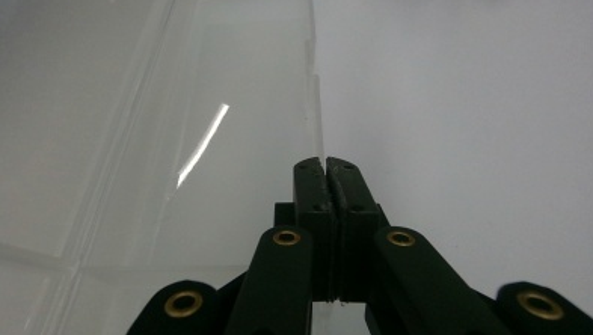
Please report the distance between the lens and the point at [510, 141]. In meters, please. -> 0.169
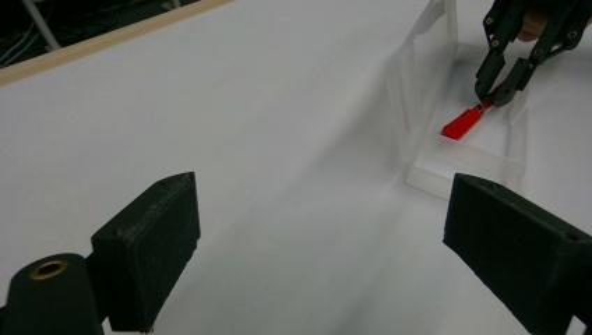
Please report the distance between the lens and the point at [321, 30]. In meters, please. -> 0.393
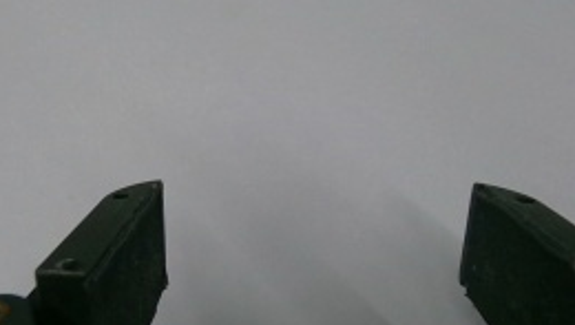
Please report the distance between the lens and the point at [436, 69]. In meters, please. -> 0.175
